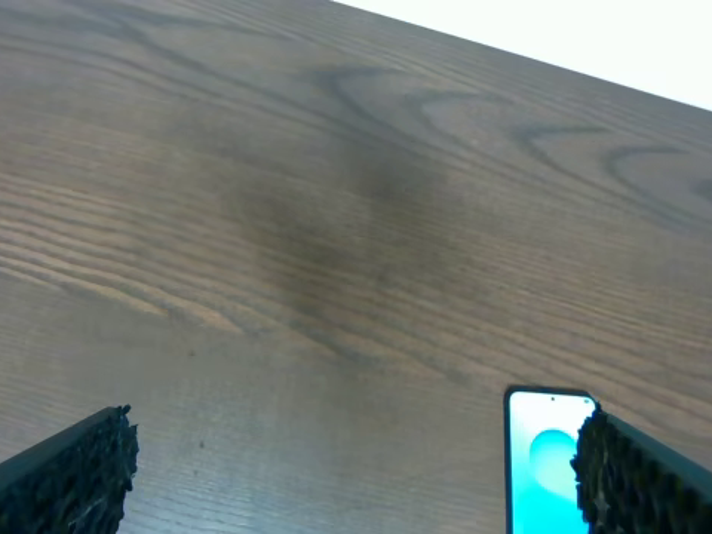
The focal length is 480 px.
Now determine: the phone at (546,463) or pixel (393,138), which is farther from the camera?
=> Pixel (393,138).
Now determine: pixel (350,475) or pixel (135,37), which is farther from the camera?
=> Pixel (135,37).
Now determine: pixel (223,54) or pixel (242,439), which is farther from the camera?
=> Pixel (223,54).
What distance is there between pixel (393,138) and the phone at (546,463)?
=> 301 millimetres.
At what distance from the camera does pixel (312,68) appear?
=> 460 millimetres.
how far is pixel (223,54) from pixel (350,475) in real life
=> 384 millimetres.
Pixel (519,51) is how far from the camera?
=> 504 millimetres.
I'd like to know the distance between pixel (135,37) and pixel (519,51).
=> 381 millimetres.
